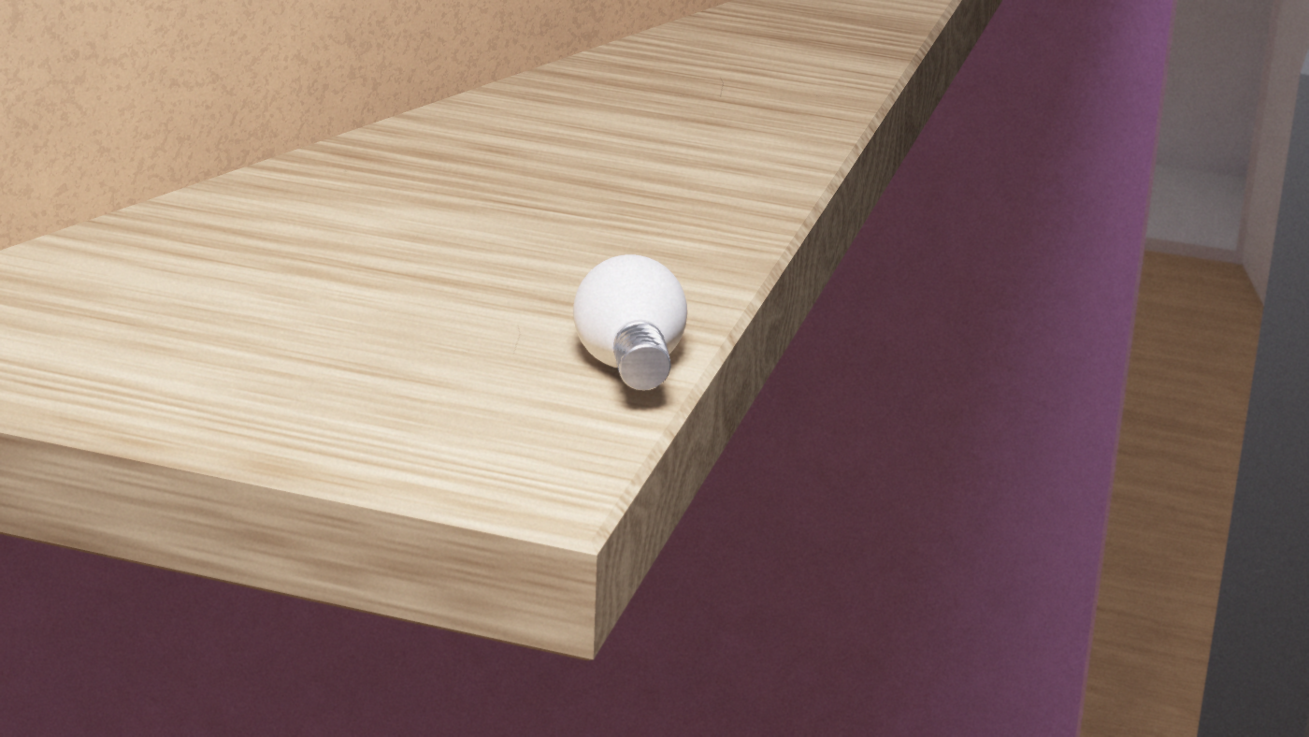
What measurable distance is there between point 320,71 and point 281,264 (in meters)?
0.078

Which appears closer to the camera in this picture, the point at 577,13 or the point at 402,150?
the point at 402,150

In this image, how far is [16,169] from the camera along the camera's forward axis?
697 millimetres

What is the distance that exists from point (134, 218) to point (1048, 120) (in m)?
0.793

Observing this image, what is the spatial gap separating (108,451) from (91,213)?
116 millimetres

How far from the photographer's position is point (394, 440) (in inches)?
24.71

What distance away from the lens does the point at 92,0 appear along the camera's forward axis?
2.283ft

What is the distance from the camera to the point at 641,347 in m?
0.631

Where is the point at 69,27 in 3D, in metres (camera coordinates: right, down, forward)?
(-0.142, -0.083, 0.694)

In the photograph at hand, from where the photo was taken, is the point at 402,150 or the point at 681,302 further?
the point at 402,150

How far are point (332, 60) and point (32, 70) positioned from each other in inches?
3.80

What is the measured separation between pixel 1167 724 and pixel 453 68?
1509mm

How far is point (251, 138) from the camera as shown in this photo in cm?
75.0

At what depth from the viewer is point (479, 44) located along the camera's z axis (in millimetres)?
800

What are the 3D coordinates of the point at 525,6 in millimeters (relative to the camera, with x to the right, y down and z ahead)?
(-37, -103, 808)

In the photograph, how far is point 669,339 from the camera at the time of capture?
0.648 m

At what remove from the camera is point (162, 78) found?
28.37 inches

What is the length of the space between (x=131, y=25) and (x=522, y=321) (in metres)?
0.126

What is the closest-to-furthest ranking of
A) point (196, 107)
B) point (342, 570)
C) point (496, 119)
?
1. point (342, 570)
2. point (196, 107)
3. point (496, 119)

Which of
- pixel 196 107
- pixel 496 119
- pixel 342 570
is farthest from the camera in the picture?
pixel 496 119

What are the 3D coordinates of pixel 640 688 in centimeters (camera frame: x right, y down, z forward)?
(-0.8, 18.8, 167.5)

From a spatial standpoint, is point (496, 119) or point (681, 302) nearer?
point (681, 302)

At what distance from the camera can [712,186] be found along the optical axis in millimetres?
753
